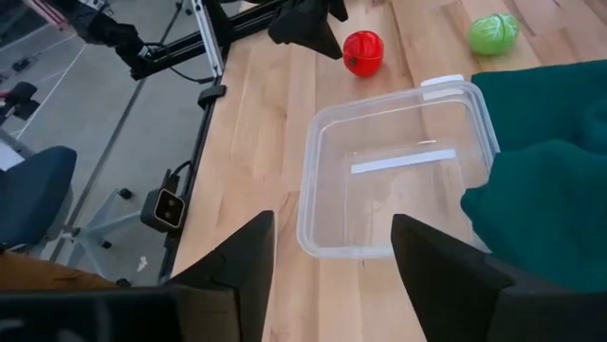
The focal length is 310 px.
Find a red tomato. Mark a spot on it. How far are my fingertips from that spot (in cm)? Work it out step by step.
Where the fingertips would meet: at (330, 227), depth ≈ 10.9 cm
Red tomato: at (363, 46), depth ≈ 41.5 cm
Ahead = object depth - fingertip depth = 41.5 - 10.9 = 30.6 cm
Right of the fingertips ≈ 7.4 cm
Down from the fingertips ≈ -19.1 cm
Distance = √(ahead² + right² + down²) = √(30.6² + 7.4² + (-19.1)²) = 36.8 cm
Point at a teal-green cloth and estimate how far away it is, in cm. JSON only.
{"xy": [536, 212], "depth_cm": 18.6}
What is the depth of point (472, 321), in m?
0.068
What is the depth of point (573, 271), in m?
0.230
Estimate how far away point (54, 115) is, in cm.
304.3
